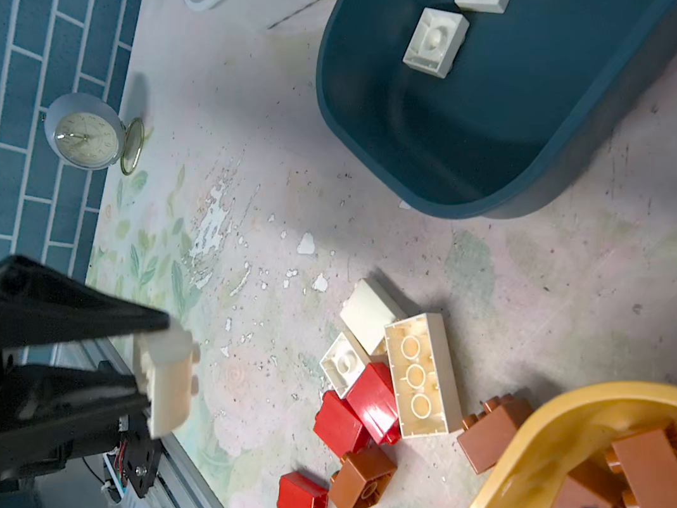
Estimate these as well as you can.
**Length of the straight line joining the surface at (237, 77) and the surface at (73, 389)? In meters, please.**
0.347 meters

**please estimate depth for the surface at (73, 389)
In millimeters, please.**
195 millimeters

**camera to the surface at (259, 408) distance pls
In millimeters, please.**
371 millimeters

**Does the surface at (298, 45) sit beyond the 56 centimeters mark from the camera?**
no

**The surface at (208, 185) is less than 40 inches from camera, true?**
yes

